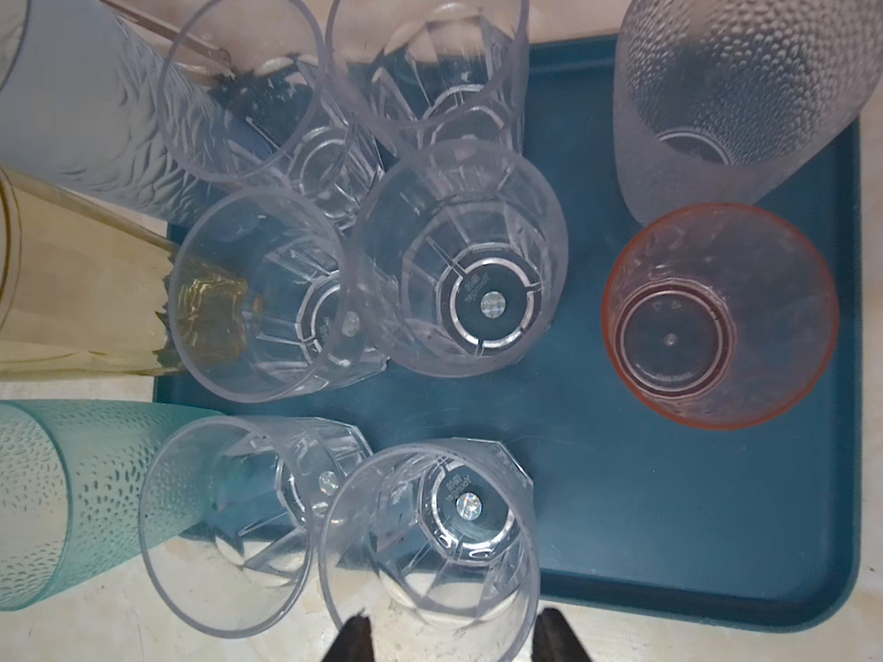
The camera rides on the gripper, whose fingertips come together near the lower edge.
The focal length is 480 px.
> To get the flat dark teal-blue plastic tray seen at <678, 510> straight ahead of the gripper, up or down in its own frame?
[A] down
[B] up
[A] down
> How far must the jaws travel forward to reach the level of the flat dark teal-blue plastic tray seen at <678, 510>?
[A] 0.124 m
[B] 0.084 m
[A] 0.124 m
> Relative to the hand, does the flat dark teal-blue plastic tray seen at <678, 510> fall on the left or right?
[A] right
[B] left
[A] right
